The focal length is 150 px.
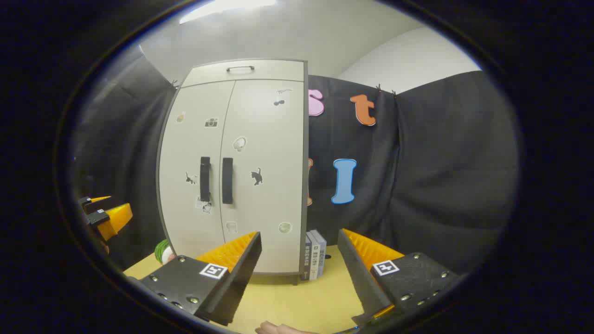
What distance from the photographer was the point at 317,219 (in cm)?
85.1

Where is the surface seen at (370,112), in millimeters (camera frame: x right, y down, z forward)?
(487, -447, 850)

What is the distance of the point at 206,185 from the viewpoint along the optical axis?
383mm

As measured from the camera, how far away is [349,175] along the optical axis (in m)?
0.84

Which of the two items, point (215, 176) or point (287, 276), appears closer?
point (215, 176)

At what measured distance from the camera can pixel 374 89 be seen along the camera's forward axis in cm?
86.5

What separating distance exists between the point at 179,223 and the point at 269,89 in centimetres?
64.7

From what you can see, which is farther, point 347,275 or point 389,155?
point 389,155

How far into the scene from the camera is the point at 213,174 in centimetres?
40.8

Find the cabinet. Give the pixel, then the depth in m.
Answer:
(260, 153), 0.428 m

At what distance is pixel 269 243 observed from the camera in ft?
1.42

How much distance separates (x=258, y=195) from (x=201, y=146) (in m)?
0.26

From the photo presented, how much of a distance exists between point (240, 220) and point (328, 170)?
58.0 cm

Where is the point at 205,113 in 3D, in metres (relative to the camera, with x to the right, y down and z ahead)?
(-0.316, -0.219, 0.399)

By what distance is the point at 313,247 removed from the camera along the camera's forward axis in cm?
50.6

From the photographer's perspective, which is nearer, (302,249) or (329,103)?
(302,249)

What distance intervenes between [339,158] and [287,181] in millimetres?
502

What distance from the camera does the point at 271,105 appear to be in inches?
17.11
